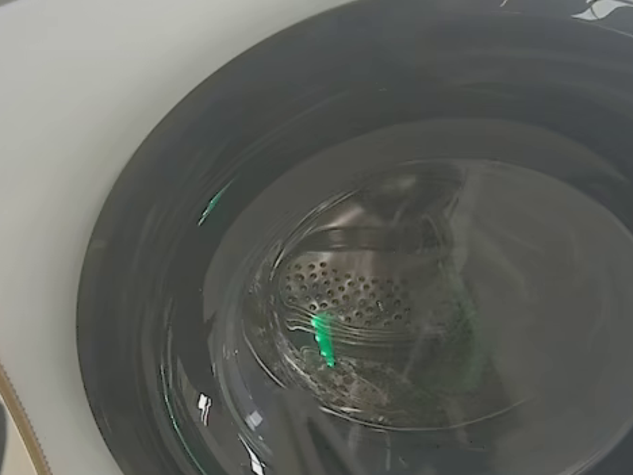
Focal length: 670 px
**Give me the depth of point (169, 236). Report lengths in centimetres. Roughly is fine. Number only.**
41

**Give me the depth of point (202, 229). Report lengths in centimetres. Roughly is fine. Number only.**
42

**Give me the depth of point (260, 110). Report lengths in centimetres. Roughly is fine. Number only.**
37

